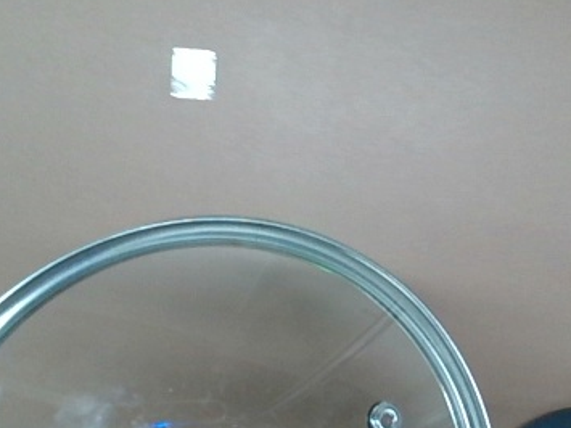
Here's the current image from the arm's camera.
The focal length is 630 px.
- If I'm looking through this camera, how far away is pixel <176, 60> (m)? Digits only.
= 0.400
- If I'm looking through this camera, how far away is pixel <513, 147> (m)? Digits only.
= 0.393
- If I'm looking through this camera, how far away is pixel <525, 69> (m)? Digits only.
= 0.389
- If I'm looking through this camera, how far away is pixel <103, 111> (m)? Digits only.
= 0.404
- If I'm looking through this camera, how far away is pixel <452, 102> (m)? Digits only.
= 0.393
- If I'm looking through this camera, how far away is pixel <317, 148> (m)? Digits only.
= 0.399
